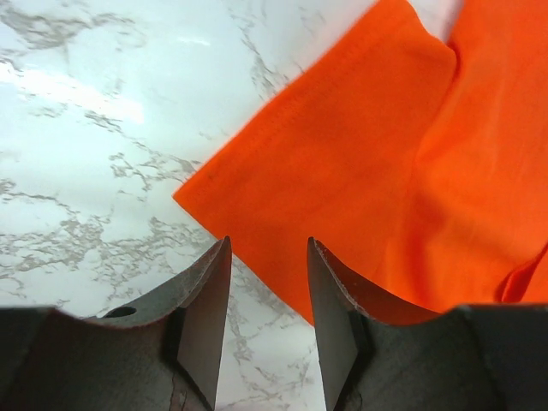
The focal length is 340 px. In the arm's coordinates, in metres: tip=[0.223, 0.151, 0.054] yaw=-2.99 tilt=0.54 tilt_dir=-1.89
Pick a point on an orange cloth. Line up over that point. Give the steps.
Orange cloth: at (402, 154)
Where the gripper would land: (248, 216)
Error right in the image ≈ 0.090 m
Error up in the image ≈ 0.031 m
Image right, in the arm's axes = (cos(yaw), sin(yaw)) = (cos(-2.99), sin(-2.99)) = (-0.989, -0.151)
Image up, in the arm's axes = (-sin(yaw), cos(yaw)) = (0.151, -0.989)
Move = error right · image right + error up · image up = 0.090 · (-0.989, -0.151) + 0.031 · (0.151, -0.989) = (-0.084, -0.044) m
New position = tip + move = (0.223, 0.151) + (-0.084, -0.044) = (0.139, 0.107) m
Distance to move = √((-0.084)² + (-0.044)²) = 0.095 m
Lined up already (within 0.02 m)? 0.095 ≥ 0.02, so no
